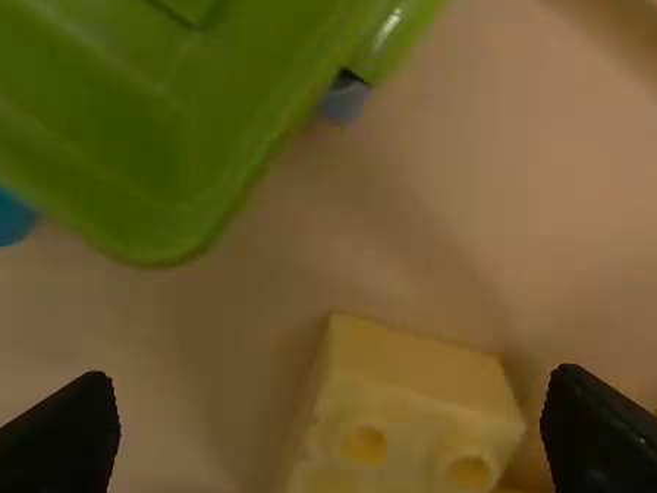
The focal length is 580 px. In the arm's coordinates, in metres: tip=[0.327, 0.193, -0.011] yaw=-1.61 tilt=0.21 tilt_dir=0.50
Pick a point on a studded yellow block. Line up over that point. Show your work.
Studded yellow block: pixel (412, 401)
Spot straight below the gripper: (332, 401)
Error right in the image ≈ 0.013 m
Error up in the image ≈ 0.005 m
Image right, in the arm's axes = (cos(yaw), sin(yaw)) = (cos(-1.61), sin(-1.61)) = (-0.039, -0.999)
Image up, in the arm's axes = (-sin(yaw), cos(yaw)) = (0.999, -0.039)
Move = error right × image right + error up × image up = 0.013 × (-0.039, -0.999) + 0.005 × (0.999, -0.039) = (0.004, -0.013) m
Target = tip + move = (0.327, 0.193) + (0.004, -0.013) = (0.331, 0.180) m
Length of the move = √(0.004² + (-0.013)²) = 0.014 m
Lined up to begin with (within 0.02 m)? 0.014 < 0.02, so yes
